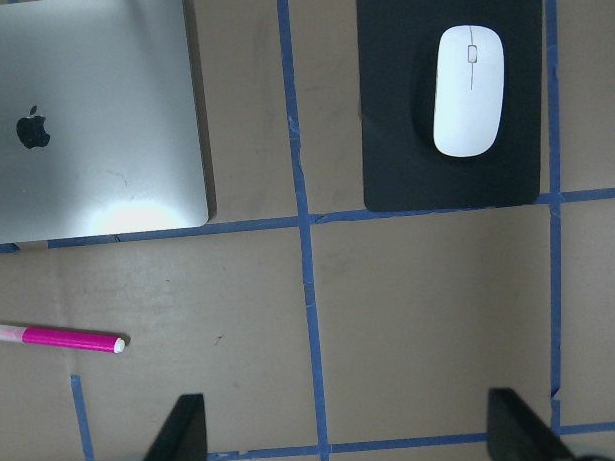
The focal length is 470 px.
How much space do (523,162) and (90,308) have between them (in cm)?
44.1

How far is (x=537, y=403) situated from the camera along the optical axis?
47.0 cm

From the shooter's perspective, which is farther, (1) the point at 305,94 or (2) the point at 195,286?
(2) the point at 195,286

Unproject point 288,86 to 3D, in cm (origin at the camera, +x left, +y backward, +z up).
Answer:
(1.7, -42.7, 13.2)

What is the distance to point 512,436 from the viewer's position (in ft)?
0.415

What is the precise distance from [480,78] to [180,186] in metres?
0.284

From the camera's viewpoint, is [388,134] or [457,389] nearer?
[388,134]

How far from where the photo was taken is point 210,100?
429mm

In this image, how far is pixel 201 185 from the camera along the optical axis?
434mm

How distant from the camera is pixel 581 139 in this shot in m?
0.429

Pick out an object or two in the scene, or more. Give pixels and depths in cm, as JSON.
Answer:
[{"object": "mouse", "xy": [468, 88], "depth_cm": 40.1}]

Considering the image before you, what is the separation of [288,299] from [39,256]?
0.812ft

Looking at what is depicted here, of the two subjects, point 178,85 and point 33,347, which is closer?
point 178,85

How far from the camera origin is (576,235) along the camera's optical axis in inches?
17.44

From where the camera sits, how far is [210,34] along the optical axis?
16.56 inches

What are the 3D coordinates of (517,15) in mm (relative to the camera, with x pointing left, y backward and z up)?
(-187, -413, 192)

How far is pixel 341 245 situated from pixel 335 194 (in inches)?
1.95

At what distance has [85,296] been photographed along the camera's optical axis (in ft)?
1.514
